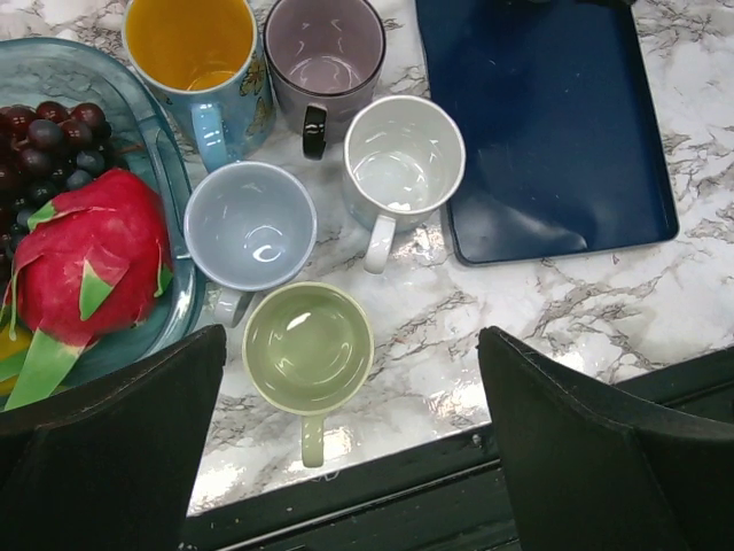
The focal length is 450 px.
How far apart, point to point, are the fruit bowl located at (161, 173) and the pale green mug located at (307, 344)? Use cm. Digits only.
17.3

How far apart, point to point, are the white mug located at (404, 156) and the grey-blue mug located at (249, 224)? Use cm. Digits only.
15.2

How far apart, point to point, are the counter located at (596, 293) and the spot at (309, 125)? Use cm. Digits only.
29.8

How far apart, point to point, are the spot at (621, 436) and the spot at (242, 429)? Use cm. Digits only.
35.0

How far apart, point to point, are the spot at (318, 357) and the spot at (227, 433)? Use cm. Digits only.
9.6

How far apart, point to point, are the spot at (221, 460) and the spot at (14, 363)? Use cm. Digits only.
16.3

